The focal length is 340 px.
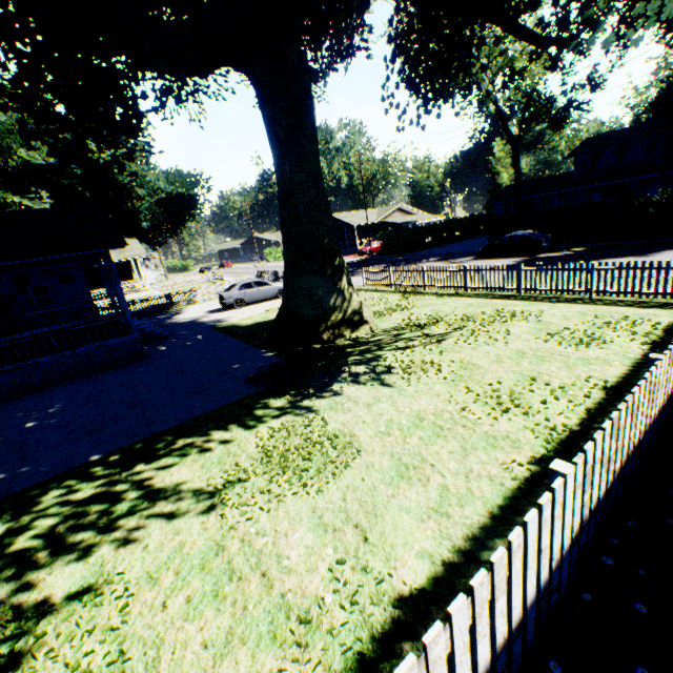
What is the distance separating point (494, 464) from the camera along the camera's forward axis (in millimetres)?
5086

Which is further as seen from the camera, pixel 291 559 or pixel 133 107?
pixel 133 107

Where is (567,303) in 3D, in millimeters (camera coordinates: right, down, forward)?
(8338, -1197, 12156)

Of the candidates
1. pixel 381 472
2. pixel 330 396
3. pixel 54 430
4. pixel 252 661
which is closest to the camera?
pixel 252 661

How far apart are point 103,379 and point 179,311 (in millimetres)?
13517

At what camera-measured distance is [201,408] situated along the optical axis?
336 inches

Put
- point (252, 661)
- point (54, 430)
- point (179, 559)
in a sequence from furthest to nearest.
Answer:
point (54, 430) → point (179, 559) → point (252, 661)

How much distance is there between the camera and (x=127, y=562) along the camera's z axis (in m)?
4.43

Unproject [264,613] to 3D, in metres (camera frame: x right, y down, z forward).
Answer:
(-0.76, 2.92, 3.54)

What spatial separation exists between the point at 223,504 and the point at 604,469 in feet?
16.1

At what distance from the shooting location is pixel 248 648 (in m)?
3.26

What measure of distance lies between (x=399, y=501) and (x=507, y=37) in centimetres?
1532

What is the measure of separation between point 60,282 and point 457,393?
1033 inches

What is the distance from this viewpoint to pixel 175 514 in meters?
5.12

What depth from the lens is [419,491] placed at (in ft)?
15.8

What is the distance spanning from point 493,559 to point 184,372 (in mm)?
11089

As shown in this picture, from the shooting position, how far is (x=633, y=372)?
6957 mm

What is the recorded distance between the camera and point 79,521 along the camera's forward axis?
17.4ft

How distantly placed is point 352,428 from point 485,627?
4420 mm

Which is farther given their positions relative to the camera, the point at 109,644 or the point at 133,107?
the point at 133,107

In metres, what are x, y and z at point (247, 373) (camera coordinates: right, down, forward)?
(-2.74, 1.15, 10.38)

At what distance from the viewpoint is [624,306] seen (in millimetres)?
10891

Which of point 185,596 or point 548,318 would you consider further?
point 548,318
